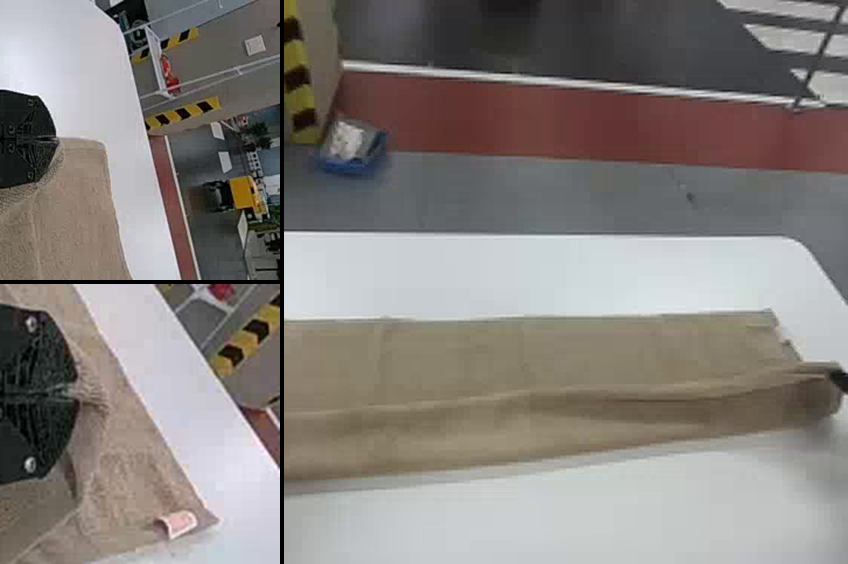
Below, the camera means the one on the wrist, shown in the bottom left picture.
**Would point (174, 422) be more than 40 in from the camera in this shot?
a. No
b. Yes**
a

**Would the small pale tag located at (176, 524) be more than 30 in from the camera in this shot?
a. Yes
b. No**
b

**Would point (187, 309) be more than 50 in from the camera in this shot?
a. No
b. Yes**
b

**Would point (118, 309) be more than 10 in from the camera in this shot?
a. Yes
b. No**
a

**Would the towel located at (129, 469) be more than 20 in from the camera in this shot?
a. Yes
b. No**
b

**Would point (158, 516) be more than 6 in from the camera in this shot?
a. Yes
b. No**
a

